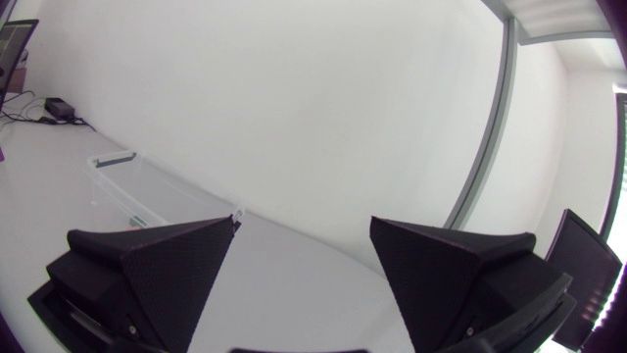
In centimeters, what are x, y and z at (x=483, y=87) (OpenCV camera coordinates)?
(80.2, -34.8, 71.6)

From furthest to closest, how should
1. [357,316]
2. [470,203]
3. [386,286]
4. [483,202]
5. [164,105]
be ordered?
[483,202]
[164,105]
[386,286]
[470,203]
[357,316]

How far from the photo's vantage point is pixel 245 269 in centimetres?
47.7

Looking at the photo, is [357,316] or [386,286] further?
[386,286]

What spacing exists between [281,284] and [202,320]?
229 mm

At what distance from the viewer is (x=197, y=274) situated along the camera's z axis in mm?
67

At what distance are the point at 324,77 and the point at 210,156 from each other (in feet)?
1.556

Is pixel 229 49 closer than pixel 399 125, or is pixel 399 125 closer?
pixel 229 49

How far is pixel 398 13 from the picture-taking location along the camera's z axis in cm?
65.1

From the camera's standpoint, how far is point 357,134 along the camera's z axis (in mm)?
739

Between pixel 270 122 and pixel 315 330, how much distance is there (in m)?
0.612

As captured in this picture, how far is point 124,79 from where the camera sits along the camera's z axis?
0.649 meters

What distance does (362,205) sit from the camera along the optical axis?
2.601 feet

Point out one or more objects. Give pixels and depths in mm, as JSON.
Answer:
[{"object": "container", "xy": [128, 186], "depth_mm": 516}]

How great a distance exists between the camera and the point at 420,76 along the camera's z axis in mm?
705

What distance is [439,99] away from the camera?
28.49 inches

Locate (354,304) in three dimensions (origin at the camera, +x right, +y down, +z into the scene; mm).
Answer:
(130, 367, 496)

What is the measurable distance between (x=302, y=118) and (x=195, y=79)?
40.4 cm
